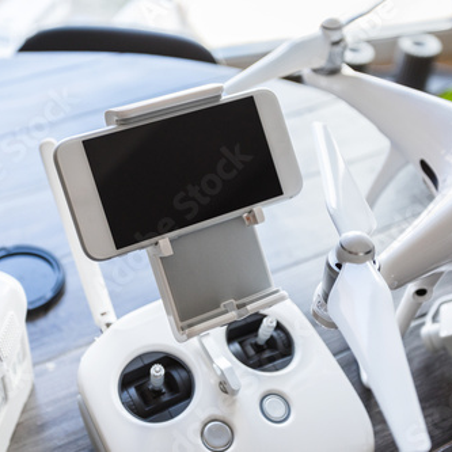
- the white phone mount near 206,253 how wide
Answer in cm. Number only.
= 7.5
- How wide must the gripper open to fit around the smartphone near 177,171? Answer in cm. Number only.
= 6.9
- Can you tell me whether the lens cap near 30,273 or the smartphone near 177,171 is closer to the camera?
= smartphone
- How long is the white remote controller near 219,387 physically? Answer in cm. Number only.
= 17.7
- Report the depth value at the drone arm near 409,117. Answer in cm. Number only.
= 68.1
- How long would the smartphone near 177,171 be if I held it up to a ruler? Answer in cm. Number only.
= 13.7
